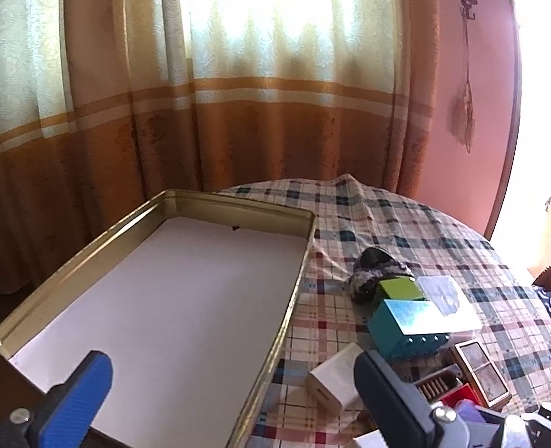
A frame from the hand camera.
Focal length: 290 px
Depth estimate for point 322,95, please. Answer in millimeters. 665
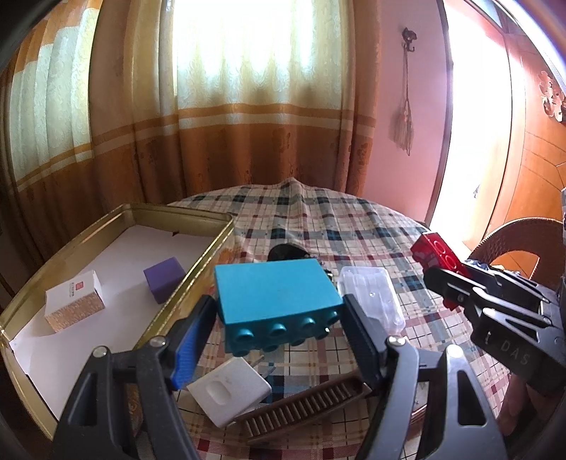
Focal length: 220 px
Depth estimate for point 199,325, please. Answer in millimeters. 89
